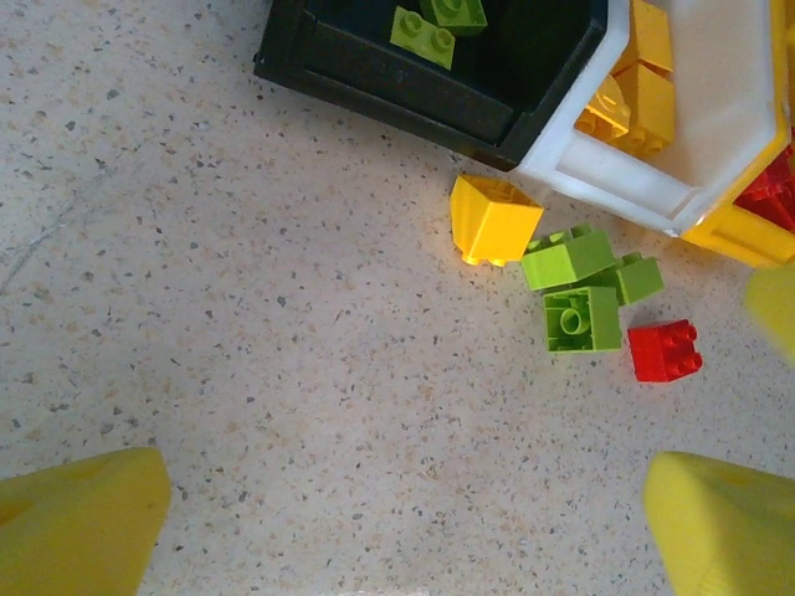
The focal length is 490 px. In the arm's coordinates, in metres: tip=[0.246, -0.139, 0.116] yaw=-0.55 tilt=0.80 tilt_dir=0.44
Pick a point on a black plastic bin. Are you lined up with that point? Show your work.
Black plastic bin: at (398, 81)
Going straight down, the gripper lands at: (268, 428)
Gap right in the picture ≈ 0.033 m
Gap up in the picture ≈ 0.133 m
Picture right, in the arm's axes = (cos(yaw), sin(yaw)) = (cos(-0.55), sin(-0.55)) = (0.853, -0.523)
Picture up, in the arm's axes = (-sin(yaw), cos(yaw)) = (0.523, 0.853)
Move = gap right × picture right + gap up × picture up = 0.033 × (0.853, -0.523) + 0.133 × (0.523, 0.853) = (0.098, 0.096) m
Goal = tip + move = (0.246, -0.139) + (0.098, 0.096) = (0.344, -0.043) m
Length of the move = √(0.098² + 0.096²) = 0.137 m
Lined up (within 0.02 m)? 0.137 ≥ 0.02, so no
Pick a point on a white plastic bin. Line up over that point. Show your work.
White plastic bin: at (596, 174)
Going straight down, the gripper lands at: (268, 428)
Gap right in the picture ≈ 0.142 m
Gap up in the picture ≈ 0.118 m
Picture right, in the arm's axes = (cos(yaw), sin(yaw)) = (cos(-0.55), sin(-0.55)) = (0.853, -0.523)
Picture up, in the arm's axes = (-sin(yaw), cos(yaw)) = (0.523, 0.853)
Move = gap right × picture right + gap up × picture up = 0.142 × (0.853, -0.523) + 0.118 × (0.523, 0.853) = (0.183, 0.026) m
Goal = tip + move = (0.246, -0.139) + (0.183, 0.026) = (0.429, -0.113) m
Length of the move = √(0.183² + 0.026²) = 0.185 m
Lined up before moving (within 0.02 m)? 0.185 ≥ 0.02, so no
